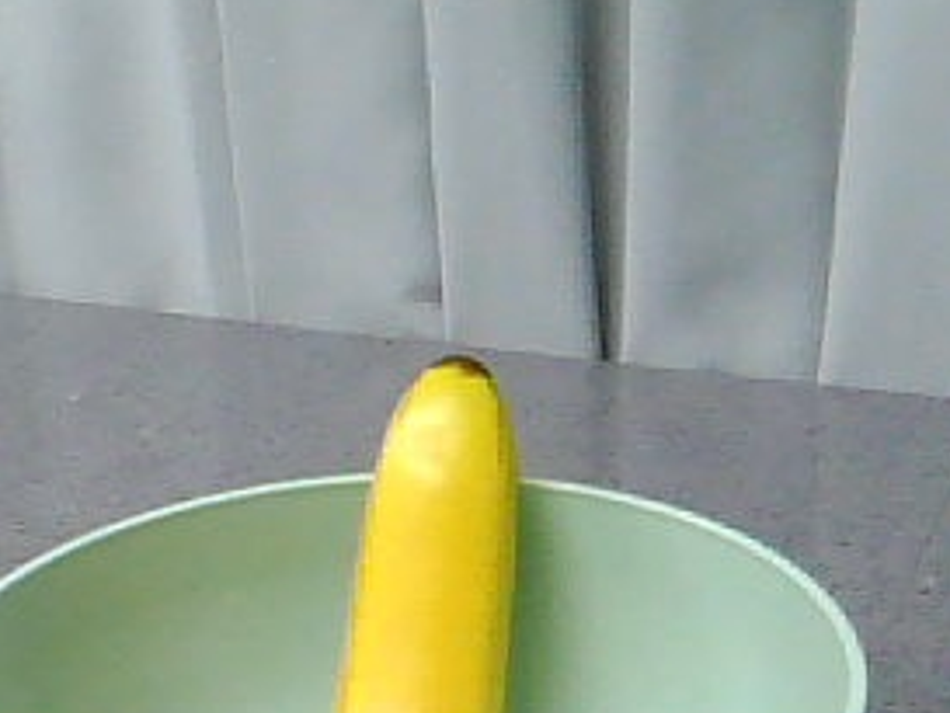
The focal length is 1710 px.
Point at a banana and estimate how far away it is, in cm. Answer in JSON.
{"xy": [429, 613], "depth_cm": 40.0}
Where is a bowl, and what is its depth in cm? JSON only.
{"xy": [120, 711], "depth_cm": 42.6}
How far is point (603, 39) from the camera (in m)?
0.803
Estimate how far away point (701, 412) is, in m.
0.779
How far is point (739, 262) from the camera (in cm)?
81.1
